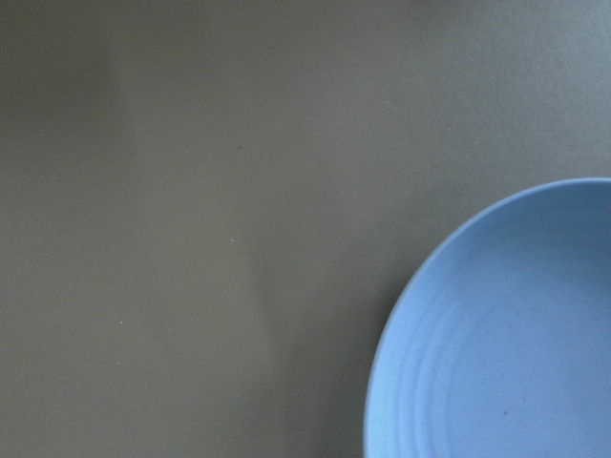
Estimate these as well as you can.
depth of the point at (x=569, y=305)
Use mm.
221
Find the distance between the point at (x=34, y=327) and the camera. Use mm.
201
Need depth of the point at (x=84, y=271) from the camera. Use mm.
206
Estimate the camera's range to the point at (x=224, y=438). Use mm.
201
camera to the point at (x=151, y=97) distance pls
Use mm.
220
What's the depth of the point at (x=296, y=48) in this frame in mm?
231
